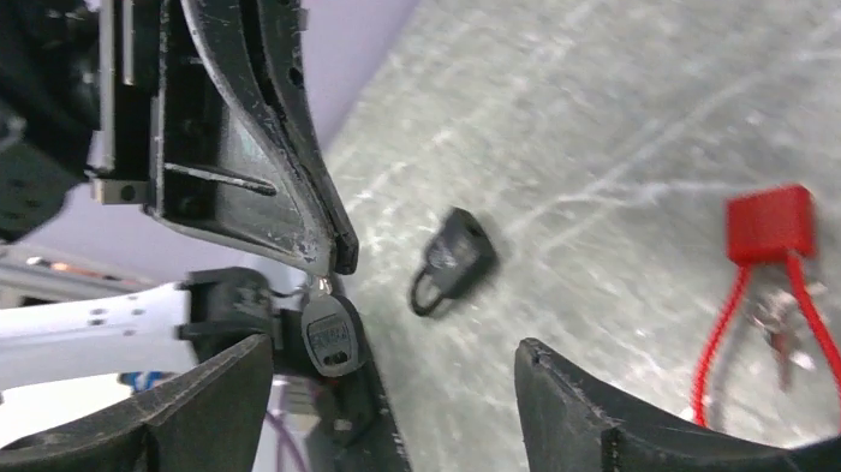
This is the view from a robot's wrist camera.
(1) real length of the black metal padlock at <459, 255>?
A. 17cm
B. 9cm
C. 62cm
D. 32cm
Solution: B. 9cm
